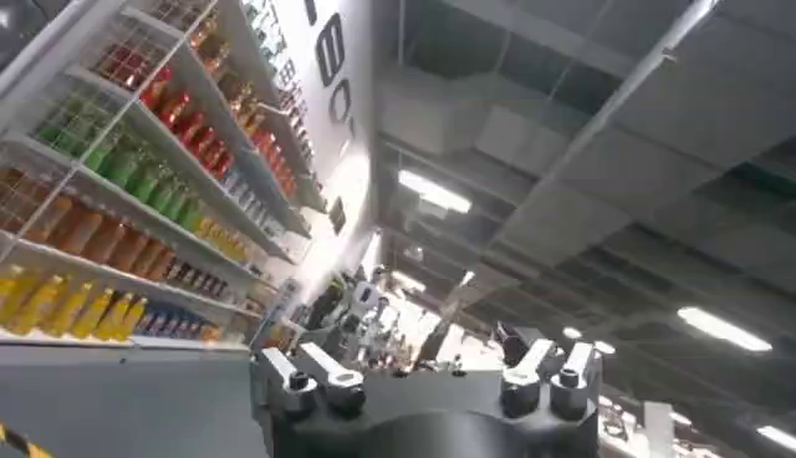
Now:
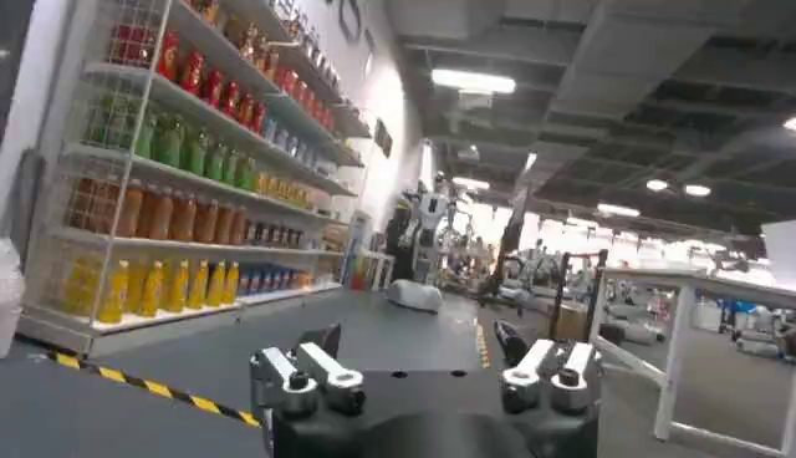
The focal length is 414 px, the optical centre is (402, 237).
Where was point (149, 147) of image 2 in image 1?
[101, 161]
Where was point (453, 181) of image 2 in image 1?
[392, 274]
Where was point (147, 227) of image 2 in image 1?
[62, 237]
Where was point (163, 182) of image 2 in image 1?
[100, 198]
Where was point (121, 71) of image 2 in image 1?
[103, 85]
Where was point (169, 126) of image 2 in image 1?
[131, 148]
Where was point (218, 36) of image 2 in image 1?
[212, 84]
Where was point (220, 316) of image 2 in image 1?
[104, 352]
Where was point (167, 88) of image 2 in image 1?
[143, 114]
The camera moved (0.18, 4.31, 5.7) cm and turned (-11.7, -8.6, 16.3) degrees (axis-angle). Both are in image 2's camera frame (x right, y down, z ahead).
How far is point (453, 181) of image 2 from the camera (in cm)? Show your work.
Match in image 1: (392, 274)
Lens distortion: small
With the camera's turn undone = (392, 274) rotated by (11.7, 8.6, -16.3) degrees = (453, 183)
Parallax in y = 183 - 181 = 2 px, too small to triangulate
Estimated depth ≈ 660.7 cm
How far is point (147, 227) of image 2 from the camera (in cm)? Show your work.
Match in image 1: (62, 237)
Lens distortion: small
With the camera's turn undone = (62, 237) rotated by (11.7, 8.6, -16.3) degrees = (156, 235)
Parallax in x = 156 - 147 = 9 px, too small to triangulate
Estimated depth ≈ 178.6 cm
